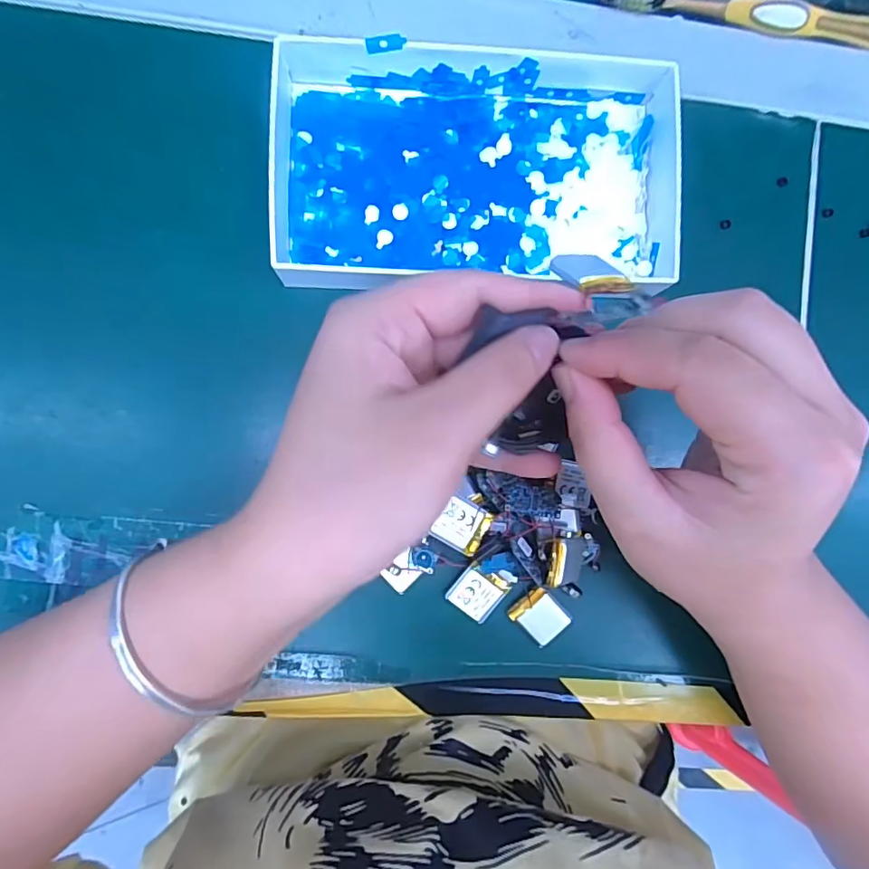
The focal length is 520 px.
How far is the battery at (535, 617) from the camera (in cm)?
24.3
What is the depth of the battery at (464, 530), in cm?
22.9
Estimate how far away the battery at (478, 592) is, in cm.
24.0
